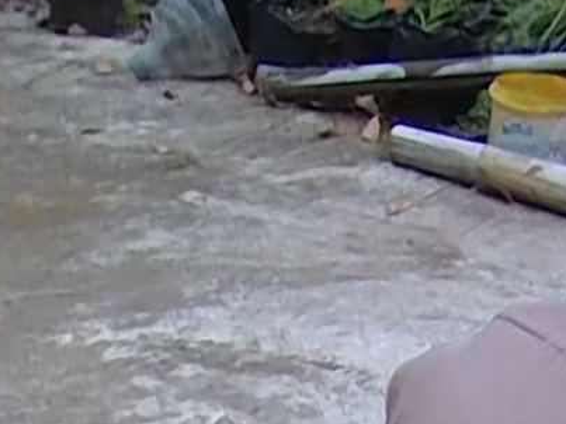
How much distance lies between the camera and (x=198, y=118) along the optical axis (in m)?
1.62

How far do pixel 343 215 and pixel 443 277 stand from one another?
0.23 meters

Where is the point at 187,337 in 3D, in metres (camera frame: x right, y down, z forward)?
(-0.108, 0.143, 0.976)

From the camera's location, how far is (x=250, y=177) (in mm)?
1431

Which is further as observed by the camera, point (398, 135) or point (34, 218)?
point (398, 135)

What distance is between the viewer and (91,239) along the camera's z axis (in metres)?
1.21

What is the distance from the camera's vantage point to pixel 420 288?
1.12 metres

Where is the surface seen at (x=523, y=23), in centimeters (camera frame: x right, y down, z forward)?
(48.6, -38.2, 175.5)

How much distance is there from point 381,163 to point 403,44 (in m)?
0.30

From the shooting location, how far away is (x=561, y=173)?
1381 millimetres

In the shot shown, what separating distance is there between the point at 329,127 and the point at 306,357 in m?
0.80

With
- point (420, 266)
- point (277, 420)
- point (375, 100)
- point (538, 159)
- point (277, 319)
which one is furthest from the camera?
point (375, 100)

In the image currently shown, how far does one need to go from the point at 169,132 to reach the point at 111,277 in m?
0.53

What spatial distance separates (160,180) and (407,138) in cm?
43.1

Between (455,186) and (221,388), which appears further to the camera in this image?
(455,186)

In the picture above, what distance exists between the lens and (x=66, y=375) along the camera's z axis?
35.53 inches

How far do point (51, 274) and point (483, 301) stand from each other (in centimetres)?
55.4

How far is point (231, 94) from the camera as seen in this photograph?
179.0cm

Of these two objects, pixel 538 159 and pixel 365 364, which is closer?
pixel 365 364

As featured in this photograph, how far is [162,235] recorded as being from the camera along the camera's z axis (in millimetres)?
1216

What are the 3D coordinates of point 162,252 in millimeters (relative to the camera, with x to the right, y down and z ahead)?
(-165, 55, 1178)

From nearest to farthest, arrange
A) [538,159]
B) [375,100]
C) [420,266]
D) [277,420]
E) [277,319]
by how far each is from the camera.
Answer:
[277,420], [277,319], [420,266], [538,159], [375,100]

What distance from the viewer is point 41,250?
115.1cm
